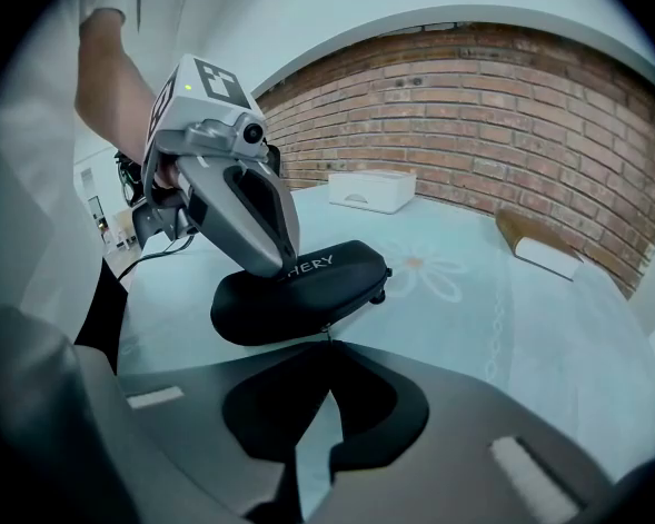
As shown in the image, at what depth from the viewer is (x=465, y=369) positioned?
96 millimetres

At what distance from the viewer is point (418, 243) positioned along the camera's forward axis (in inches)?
10.41

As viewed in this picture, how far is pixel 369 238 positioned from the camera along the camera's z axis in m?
0.283

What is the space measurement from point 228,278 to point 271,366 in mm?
83

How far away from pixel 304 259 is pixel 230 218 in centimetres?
6.3

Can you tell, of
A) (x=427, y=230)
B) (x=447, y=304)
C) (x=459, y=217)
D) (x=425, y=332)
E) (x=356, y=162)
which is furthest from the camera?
(x=356, y=162)

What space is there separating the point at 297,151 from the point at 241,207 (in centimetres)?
109.0

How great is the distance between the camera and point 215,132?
9.5cm

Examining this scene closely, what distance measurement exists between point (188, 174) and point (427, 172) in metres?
0.696

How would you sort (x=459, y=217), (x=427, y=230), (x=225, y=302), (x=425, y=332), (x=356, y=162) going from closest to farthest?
1. (x=225, y=302)
2. (x=425, y=332)
3. (x=427, y=230)
4. (x=459, y=217)
5. (x=356, y=162)

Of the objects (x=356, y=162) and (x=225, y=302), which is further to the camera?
(x=356, y=162)

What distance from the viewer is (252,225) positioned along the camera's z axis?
9.7 centimetres

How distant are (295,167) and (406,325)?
1157 mm

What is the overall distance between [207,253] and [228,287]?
0.214 metres

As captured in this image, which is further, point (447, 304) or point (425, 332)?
point (447, 304)

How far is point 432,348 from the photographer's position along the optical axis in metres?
0.117

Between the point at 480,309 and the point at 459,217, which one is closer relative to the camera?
the point at 480,309

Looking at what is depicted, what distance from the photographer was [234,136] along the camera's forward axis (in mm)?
105

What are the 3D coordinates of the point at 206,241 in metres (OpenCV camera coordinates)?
(-0.256, -0.042, 0.313)

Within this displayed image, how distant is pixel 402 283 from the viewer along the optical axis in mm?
187

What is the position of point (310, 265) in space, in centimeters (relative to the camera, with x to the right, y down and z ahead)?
(-1.3, 0.3, 12.7)

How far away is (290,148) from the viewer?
0.982 metres

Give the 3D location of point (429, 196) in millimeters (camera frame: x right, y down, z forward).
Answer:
(390, -253, 557)
